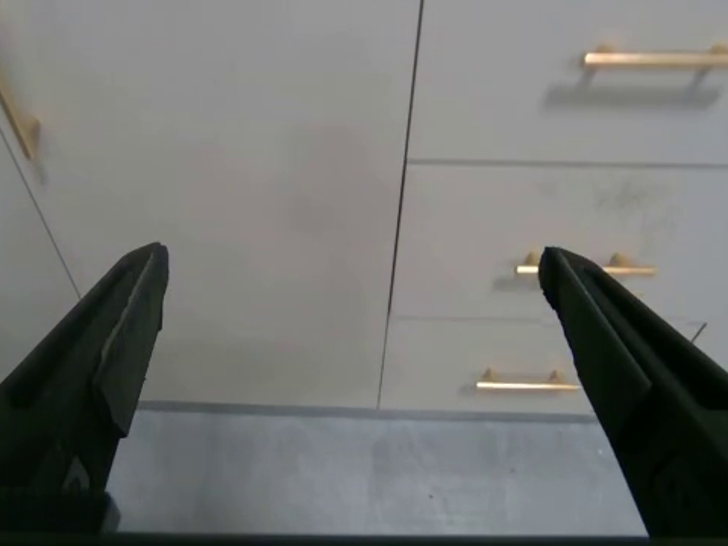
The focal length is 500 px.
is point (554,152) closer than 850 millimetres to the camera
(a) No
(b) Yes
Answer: b
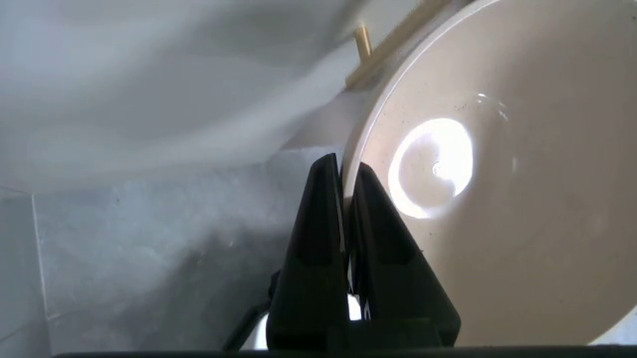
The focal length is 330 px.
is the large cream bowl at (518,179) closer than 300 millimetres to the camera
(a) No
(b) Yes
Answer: b
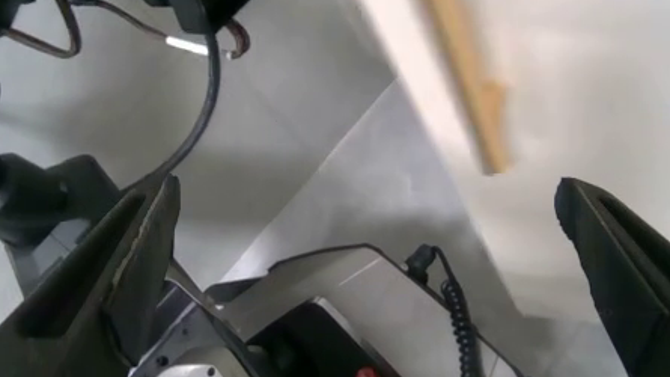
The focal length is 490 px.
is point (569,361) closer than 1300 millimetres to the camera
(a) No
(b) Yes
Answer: b
